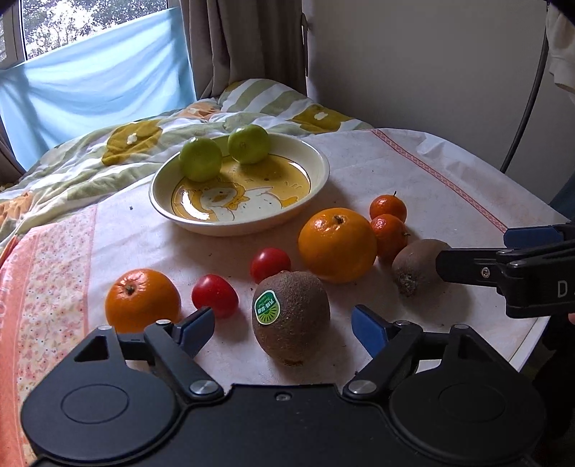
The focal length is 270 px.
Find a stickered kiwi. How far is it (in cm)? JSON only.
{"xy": [290, 316], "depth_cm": 12.5}
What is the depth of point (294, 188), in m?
0.298
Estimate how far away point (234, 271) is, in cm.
22.7
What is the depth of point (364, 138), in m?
0.406
